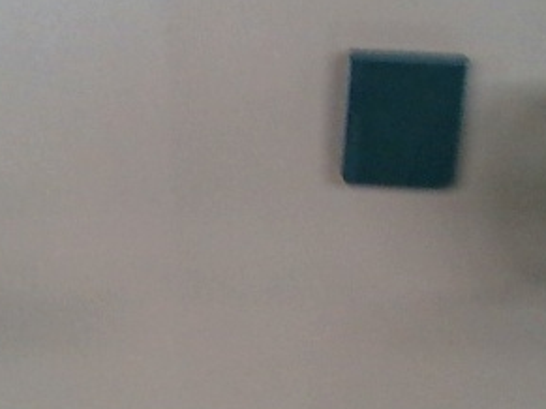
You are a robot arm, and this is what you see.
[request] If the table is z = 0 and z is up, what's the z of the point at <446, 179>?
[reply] 0 millimeters
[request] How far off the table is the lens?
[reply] 468 millimeters
